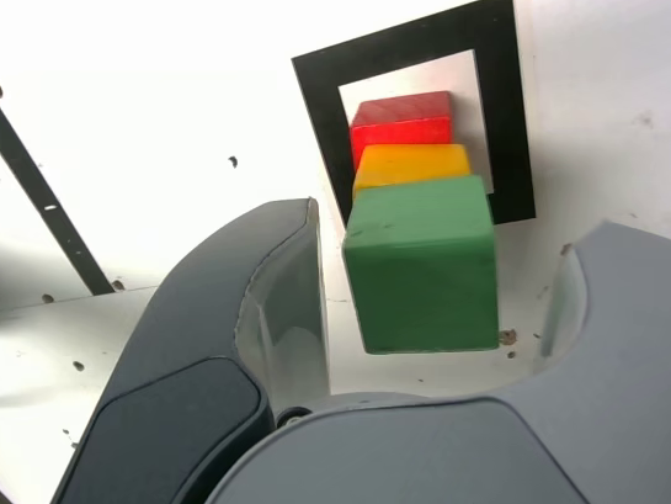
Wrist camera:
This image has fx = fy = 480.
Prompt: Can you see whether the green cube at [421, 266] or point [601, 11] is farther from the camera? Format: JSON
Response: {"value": "point [601, 11]"}

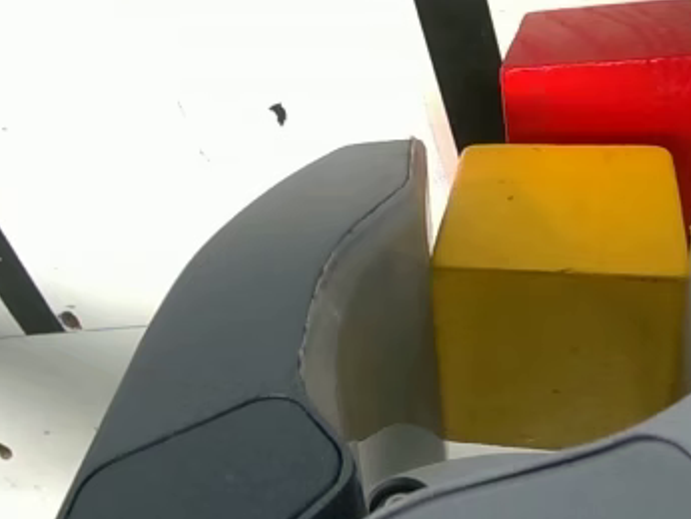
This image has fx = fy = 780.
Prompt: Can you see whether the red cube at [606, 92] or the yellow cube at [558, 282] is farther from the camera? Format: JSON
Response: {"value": "red cube"}

